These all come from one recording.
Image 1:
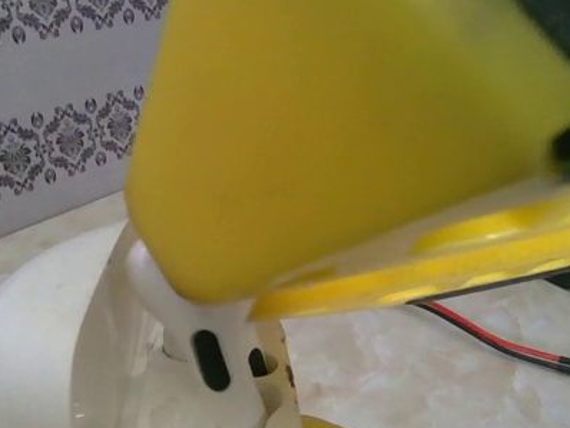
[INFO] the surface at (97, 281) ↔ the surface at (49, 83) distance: 508 mm
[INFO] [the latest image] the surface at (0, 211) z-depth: 501 mm
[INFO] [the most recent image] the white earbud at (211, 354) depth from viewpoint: 60 mm
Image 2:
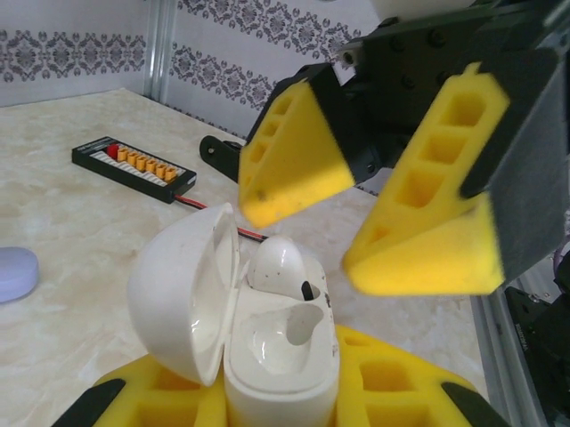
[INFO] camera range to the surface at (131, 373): 65 mm
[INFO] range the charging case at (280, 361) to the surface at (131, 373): 28 mm
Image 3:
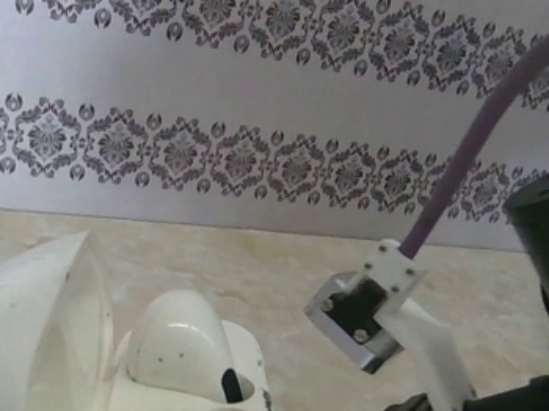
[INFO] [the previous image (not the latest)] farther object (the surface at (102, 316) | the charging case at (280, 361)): The surface at (102, 316)
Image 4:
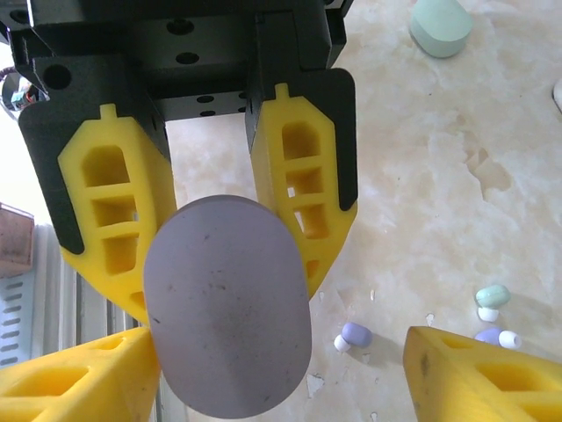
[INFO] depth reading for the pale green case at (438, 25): 304 mm
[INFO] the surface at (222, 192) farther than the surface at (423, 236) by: 51 mm
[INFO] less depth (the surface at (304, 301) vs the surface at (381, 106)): The surface at (304, 301)
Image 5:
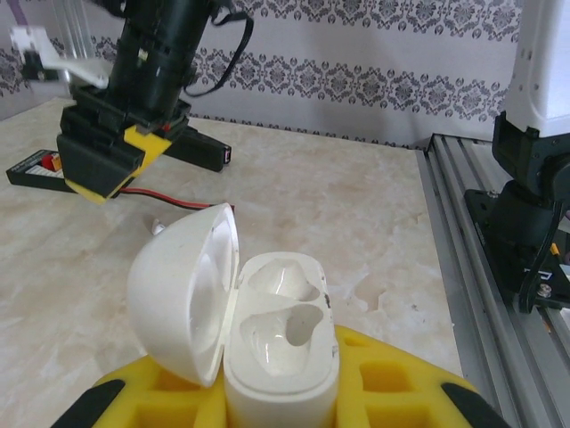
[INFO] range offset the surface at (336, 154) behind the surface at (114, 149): 301 mm
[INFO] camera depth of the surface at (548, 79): 280 mm
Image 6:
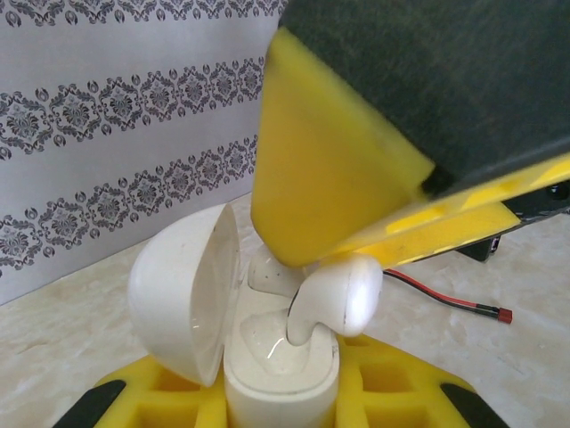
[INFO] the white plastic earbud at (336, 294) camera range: 61 mm
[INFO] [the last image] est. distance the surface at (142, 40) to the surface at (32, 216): 276 mm
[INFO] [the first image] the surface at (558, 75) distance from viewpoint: 31 mm
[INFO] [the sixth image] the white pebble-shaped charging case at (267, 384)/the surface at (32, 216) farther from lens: The surface at (32, 216)
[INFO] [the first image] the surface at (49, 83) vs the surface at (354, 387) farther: The surface at (49, 83)
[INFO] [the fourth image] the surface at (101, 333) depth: 289 mm
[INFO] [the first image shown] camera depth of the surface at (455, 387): 334 mm
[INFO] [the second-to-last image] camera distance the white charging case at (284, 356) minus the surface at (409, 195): -416 mm
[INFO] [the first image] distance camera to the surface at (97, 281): 63 mm
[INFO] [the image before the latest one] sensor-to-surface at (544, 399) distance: 257 mm
